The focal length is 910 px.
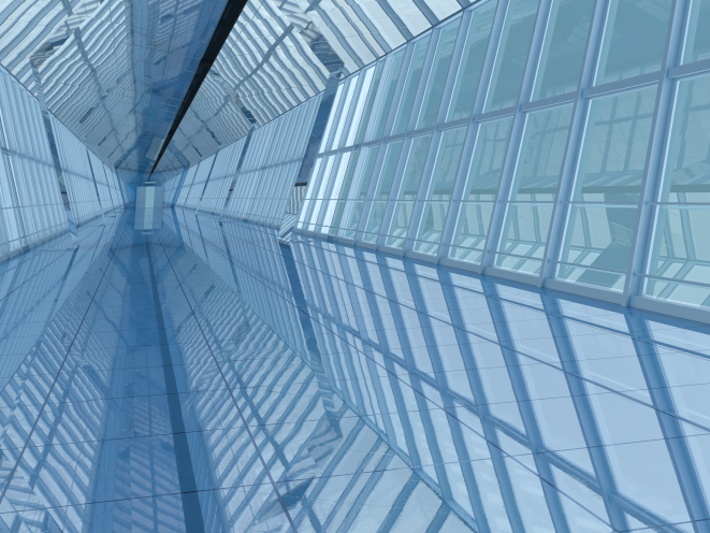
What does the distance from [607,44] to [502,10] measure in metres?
23.0

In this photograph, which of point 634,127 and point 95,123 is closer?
point 634,127

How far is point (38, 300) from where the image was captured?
37.5 feet

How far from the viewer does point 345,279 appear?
12.8 m

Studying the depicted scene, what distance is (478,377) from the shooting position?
6100 millimetres

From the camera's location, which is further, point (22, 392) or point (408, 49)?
point (408, 49)

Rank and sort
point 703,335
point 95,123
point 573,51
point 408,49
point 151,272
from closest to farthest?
point 703,335 < point 151,272 < point 408,49 < point 573,51 < point 95,123

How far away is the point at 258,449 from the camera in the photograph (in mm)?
4683

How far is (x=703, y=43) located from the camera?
3902 cm

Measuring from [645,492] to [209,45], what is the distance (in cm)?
1372

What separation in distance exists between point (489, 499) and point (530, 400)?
165 centimetres

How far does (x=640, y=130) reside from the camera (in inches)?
1425

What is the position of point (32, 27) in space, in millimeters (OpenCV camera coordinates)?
(-6008, -4255, 16938)

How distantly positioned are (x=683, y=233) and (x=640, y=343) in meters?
32.2

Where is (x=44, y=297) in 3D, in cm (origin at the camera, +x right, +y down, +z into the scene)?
(-361, 27, 1178)

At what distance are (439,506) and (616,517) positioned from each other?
24.7 inches

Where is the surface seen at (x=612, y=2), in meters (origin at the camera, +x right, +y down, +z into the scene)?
(10.91, -10.53, 37.05)

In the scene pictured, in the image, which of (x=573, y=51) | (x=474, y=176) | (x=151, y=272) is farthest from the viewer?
(x=573, y=51)

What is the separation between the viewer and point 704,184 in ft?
125

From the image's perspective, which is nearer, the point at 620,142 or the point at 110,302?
the point at 110,302

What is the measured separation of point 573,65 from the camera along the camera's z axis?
1375 inches

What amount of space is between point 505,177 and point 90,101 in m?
20.4

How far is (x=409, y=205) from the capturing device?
109 feet
